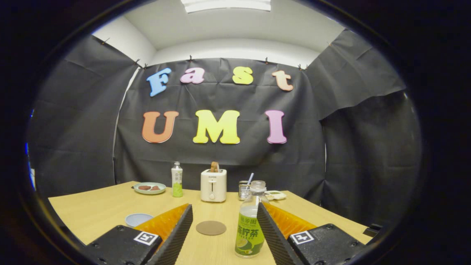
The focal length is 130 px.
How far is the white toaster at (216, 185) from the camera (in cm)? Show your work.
True size ~ 11.9 cm
Edge pixels: (200, 185), (226, 185)
Apparent size = 226 - 200 = 26 px
Distance = focal length * true size / apparent size = 130 * 11.9 / 26 = 59.5 cm
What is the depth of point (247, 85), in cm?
94.3
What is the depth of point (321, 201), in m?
0.691
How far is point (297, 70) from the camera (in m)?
0.898
